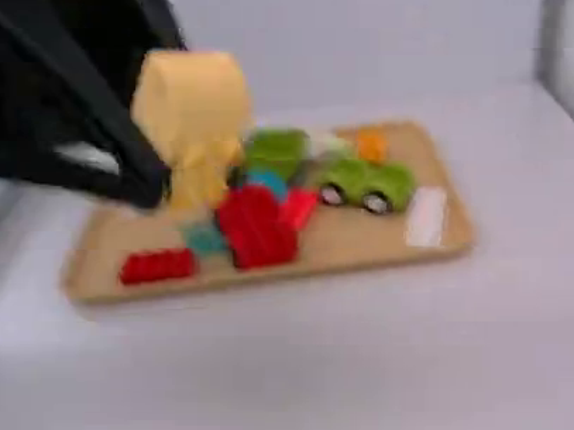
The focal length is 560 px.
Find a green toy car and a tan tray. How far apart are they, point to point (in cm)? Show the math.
Green toy car: pixel (381, 188), depth ≈ 53.5 cm
Tan tray: pixel (343, 240), depth ≈ 52.5 cm
Gap in the image plane ≈ 6.3 cm
Depth gap = 53.5 - 52.5 = 1.0 cm
Distance = √(gap in the image plane² + depth gap²) = √(6.3² + 1.0²) = 6.4 cm
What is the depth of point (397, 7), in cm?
71.2
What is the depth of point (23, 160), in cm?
18.1
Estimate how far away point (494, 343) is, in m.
0.413
